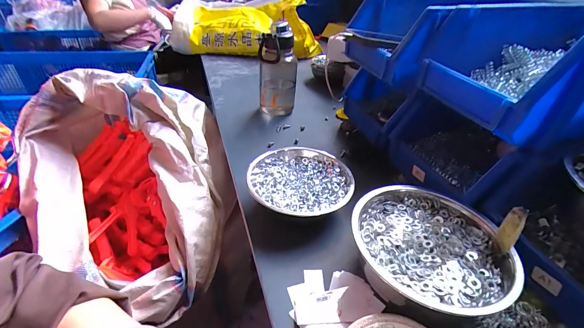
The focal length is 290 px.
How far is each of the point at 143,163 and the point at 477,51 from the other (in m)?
0.797

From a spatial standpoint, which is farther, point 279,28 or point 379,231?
point 279,28

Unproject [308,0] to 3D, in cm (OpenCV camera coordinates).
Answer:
(6.8, -68.5, 119.9)

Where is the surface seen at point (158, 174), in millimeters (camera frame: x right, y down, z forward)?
(-270, 21, 578)

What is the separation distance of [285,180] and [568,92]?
37.5 cm

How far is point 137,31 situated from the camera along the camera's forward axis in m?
1.400

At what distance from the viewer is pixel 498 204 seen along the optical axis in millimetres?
397

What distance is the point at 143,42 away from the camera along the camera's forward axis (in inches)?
56.93

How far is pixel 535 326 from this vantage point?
32.3 cm

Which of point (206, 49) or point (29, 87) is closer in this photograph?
point (206, 49)

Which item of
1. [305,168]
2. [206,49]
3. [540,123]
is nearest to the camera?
[540,123]

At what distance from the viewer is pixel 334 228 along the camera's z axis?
16.60 inches

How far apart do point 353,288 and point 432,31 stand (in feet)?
1.372

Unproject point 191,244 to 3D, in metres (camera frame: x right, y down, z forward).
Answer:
(-0.178, 0.144, 0.511)

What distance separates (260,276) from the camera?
377 mm

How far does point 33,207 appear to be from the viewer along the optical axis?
0.523m

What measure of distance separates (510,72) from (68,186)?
0.857 meters

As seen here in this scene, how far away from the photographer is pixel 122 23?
52.58 inches

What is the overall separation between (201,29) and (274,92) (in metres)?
0.599

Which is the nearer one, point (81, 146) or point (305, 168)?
point (305, 168)

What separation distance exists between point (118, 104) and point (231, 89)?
318mm

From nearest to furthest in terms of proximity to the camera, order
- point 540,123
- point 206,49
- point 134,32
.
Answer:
point 540,123
point 206,49
point 134,32

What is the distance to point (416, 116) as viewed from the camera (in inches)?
20.70
